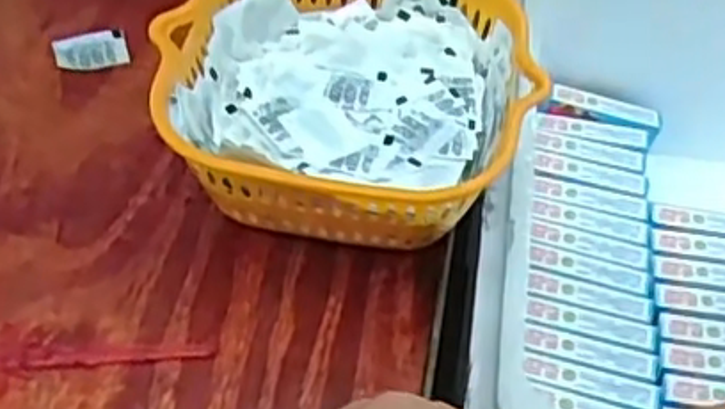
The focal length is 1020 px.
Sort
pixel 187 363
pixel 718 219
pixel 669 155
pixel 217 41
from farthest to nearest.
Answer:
1. pixel 669 155
2. pixel 718 219
3. pixel 217 41
4. pixel 187 363

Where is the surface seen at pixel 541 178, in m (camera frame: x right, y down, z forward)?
(0.129, -0.019, 0.729)

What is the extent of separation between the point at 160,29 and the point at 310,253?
0.104 metres

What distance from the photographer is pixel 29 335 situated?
1.237 feet

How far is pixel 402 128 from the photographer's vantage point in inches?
15.93

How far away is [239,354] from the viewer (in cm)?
37.5

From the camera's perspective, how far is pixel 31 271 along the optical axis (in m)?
0.399

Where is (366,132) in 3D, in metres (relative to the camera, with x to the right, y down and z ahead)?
(0.002, -0.029, 0.404)

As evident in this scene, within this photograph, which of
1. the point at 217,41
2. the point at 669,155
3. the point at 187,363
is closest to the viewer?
the point at 187,363

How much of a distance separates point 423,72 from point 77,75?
0.531 ft

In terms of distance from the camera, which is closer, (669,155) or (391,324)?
(391,324)

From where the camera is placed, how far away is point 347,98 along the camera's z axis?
1.354 ft

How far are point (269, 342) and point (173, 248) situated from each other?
2.36 inches

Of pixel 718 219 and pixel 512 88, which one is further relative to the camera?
pixel 718 219

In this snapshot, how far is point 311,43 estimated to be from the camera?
43.5 cm

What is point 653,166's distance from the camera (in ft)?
2.721

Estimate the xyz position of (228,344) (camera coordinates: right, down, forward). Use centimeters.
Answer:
(-4.9, 5.1, 37.9)

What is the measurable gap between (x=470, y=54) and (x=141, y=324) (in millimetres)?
178

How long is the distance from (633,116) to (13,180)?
501mm

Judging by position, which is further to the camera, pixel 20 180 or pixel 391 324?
pixel 20 180

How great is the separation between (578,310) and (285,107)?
1.051ft

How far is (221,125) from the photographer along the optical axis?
1.361 ft

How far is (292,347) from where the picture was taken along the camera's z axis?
1.238 feet
